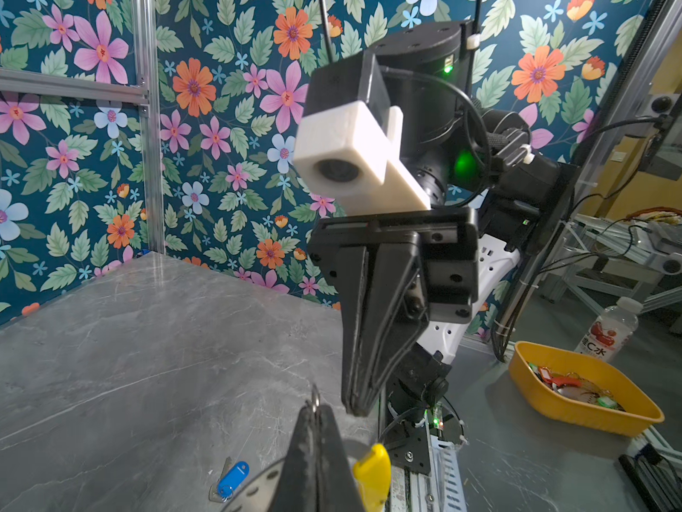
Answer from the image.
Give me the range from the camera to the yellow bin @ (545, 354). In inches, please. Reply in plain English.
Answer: In this image, the depth of the yellow bin @ (545, 354) is roughly 28.3 inches.
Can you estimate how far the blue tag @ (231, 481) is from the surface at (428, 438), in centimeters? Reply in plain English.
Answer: As the crow flies, the surface at (428, 438) to the blue tag @ (231, 481) is 31.4 centimeters.
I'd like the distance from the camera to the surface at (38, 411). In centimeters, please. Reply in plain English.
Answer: From the viewpoint of this photo, the surface at (38, 411) is 38.0 centimeters away.
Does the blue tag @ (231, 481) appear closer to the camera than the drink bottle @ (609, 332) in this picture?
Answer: Yes.
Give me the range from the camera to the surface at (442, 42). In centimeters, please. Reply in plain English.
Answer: The camera is separated from the surface at (442, 42) by 18.1 centimeters.
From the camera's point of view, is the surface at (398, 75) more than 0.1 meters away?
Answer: Yes.
